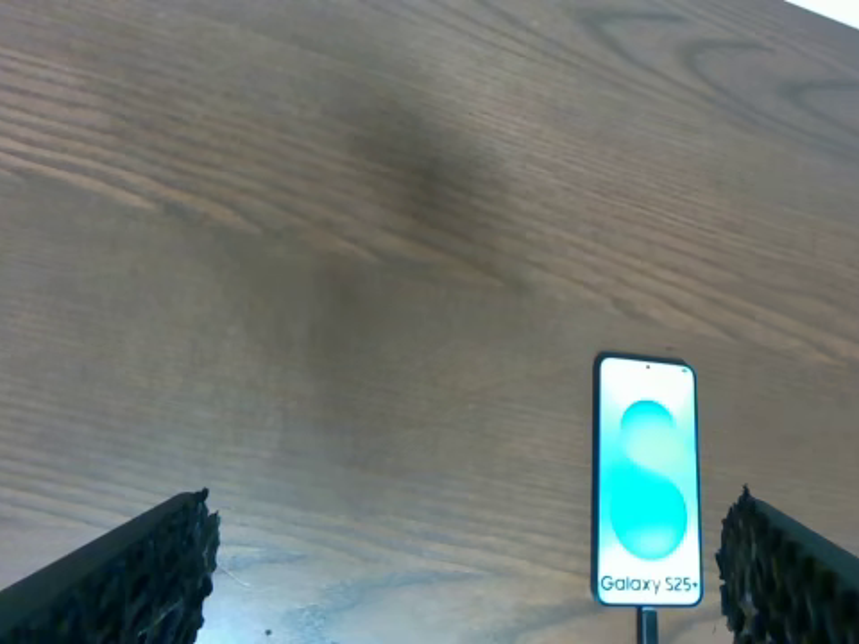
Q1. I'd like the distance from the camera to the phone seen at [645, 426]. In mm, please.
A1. In camera coordinates, the phone seen at [645, 426] has a depth of 390 mm.

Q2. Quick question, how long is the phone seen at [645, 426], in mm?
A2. Judging from the image, the phone seen at [645, 426] is about 158 mm long.

